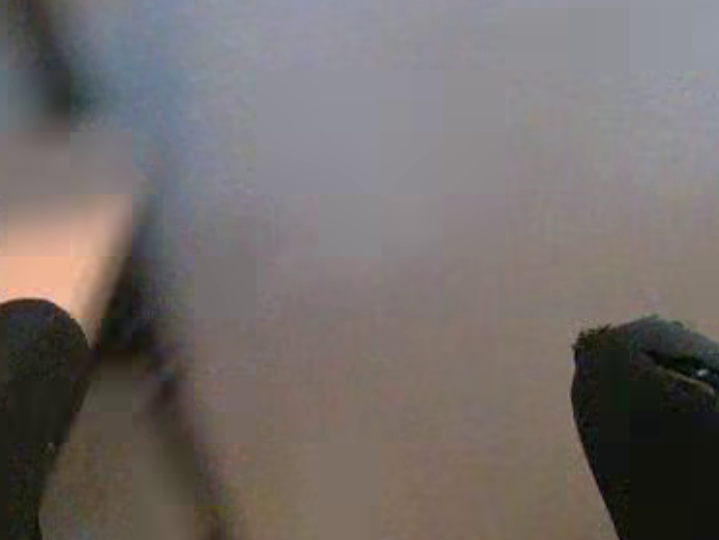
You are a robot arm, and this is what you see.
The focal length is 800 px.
Depth reading at the spot at pixel x=70, y=338? -> about 0.095 m
Please tell me the depth of the spot at pixel x=22, y=333 as seen from the camera. -> about 0.084 m
Compute the depth of the spot at pixel x=665, y=436 in camera coordinates. -> about 0.082 m
what depth is the spot at pixel x=618, y=348 at -> about 0.093 m
